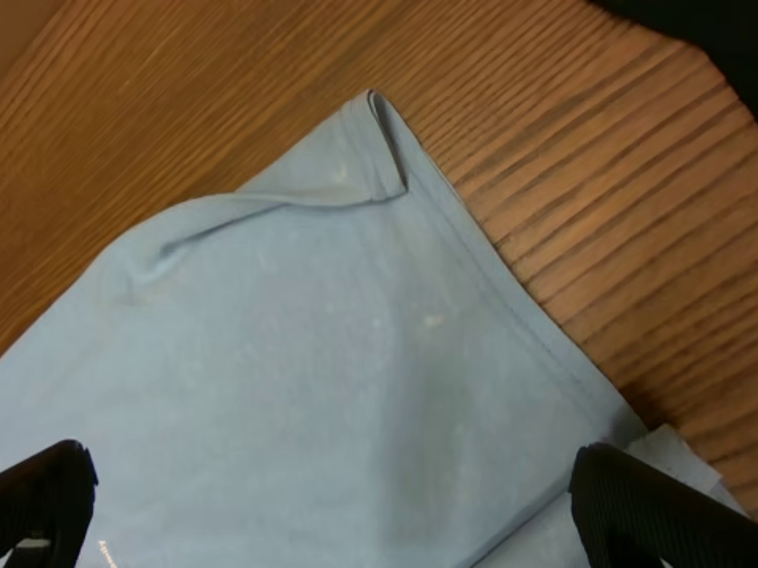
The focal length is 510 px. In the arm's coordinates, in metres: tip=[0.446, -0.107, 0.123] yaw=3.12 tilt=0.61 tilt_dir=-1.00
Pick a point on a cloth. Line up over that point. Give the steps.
Cloth: pixel (330, 401)
Spot straight below the gripper: (446, 384)
Gap right in the picture ≈ -0.053 m
Gap up in the picture ≈ -0.010 m
Picture right, in the arm's axes = (cos(yaw), sin(yaw)) = (cos(3.12), sin(3.12)) = (-1.000, 0.022)
Picture up, in the arm's axes = (-sin(yaw), cos(yaw)) = (-0.022, -1.000)
Move = gap right × picture right + gap up × picture up = -0.053 × (-1.000, 0.022) + (-0.010) × (-0.022, -1.000) = (0.053, 0.009) m
Target = tip + move = (0.446, -0.107) + (0.053, 0.009) = (0.499, -0.098) m
Distance to move = √(0.053² + 0.009²) = 0.054 m
Already lined up (within 0.02 m)? 0.054 ≥ 0.02, so no
